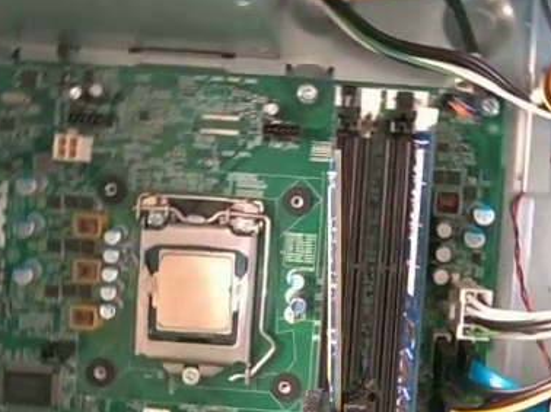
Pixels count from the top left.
**From where this photo was taken, how far away is the point at <235, 18> in millimeters?**
about 181 mm

**Guess how far the point at <70, 302> is from the lens. Report lengths in millimeters.**
about 239 mm

**If I drew a straight line from the point at <235, 18> to the point at <295, 370>, how long would it be in millimeters?**
about 138 mm

**Camera distance of the point at <156, 411> in millimeters?**
about 239 mm

**Give an estimate of the distance between the point at <494, 364> and the point at <156, 411>. Report lengths in millimeters.**
about 141 mm

**What is the direct line distance between the point at <535, 29> and the point at <70, 302> in millimeters?**
about 220 mm

**Depth estimate for the point at <168, 102>, please. Report lengths in millimeters.**
about 233 mm

**What's the distance to the point at <535, 29> from the camera position in millimeters?**
about 229 mm

